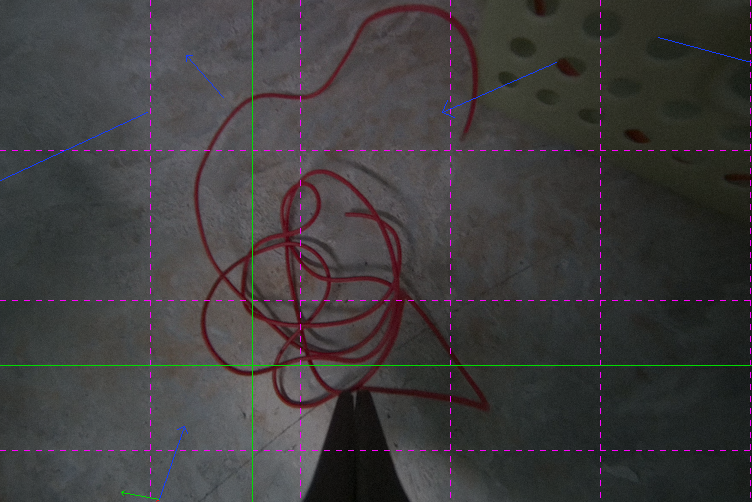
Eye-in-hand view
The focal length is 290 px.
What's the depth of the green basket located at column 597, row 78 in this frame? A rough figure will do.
About 8 centimeters.
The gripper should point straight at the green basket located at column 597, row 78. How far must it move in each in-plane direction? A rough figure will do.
Right 7 centimeters; up 9 centimeters.
